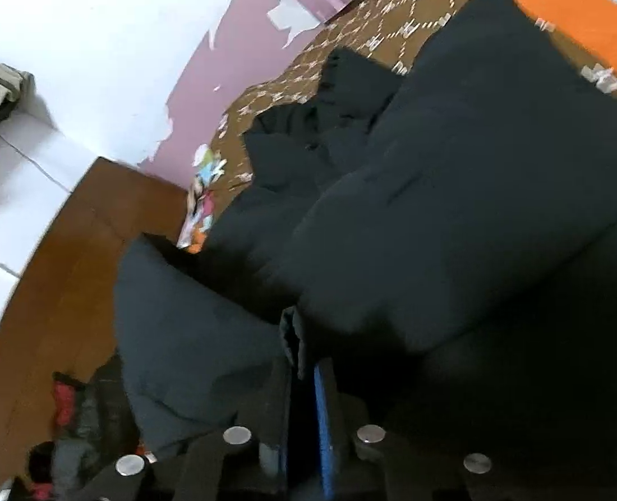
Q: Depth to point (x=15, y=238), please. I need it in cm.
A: 93.1
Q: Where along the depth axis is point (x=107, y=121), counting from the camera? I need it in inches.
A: 48.3
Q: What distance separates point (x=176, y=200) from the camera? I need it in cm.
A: 140.8
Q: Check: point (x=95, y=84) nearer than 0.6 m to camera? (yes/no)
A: no
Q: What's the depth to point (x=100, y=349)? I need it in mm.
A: 918
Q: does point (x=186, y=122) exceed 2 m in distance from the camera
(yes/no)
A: no
